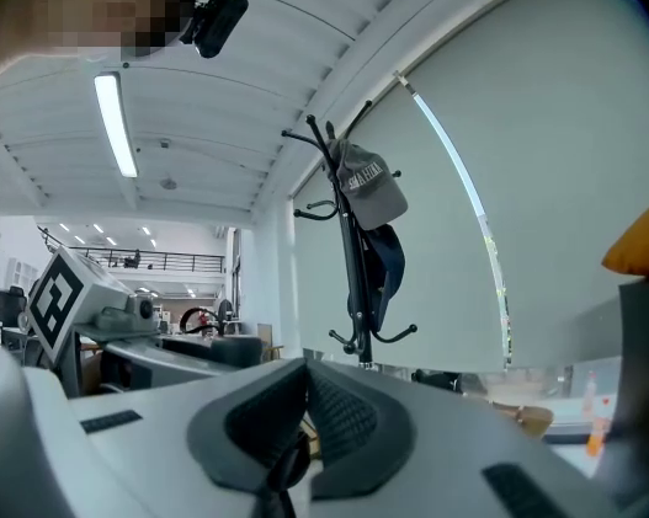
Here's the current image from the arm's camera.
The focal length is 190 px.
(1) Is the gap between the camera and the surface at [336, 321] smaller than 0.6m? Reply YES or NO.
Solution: NO
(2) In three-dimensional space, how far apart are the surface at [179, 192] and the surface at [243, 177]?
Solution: About 1.03m
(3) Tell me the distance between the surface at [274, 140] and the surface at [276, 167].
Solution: About 0.36m
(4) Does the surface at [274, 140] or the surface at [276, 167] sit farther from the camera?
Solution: The surface at [276, 167]
